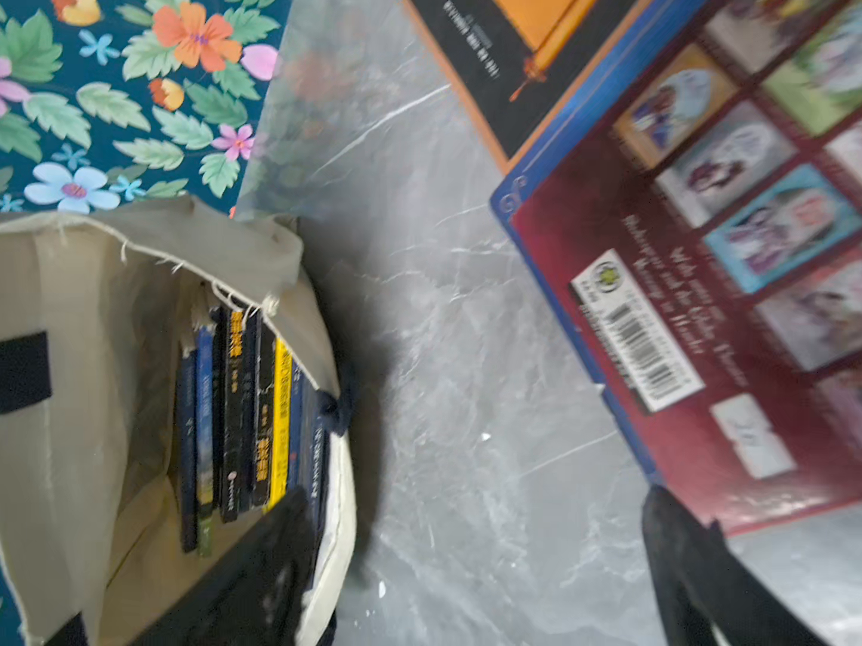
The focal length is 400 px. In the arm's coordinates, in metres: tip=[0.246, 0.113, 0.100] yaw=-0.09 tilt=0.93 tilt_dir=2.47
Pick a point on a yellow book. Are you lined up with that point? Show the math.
Yellow book: pixel (282, 405)
Going straight down, the gripper lands at: (630, 426)
Offset right in the image ≈ -0.301 m
Offset up in the image ≈ -0.057 m, ignoring height (the point only appears above the landing spot because of the viewpoint)
Image right, in the arm's axes = (cos(yaw), sin(yaw)) = (cos(-0.09), sin(-0.09)) = (0.996, -0.090)
Image up, in the arm's axes = (-sin(yaw), cos(yaw)) = (0.090, 0.996)
Move = offset right * image right + offset up * image up = -0.301 * (0.996, -0.090) + (-0.057) * (0.090, 0.996) = (-0.305, -0.030) m
Target = tip + move = (0.246, 0.113) + (-0.305, -0.030) = (-0.059, 0.083) m
Distance to move = sqrt((-0.305)^2 + (-0.030)^2) = 0.306 m
Lined up (within 0.02 m)? 0.306 >= 0.02, so no
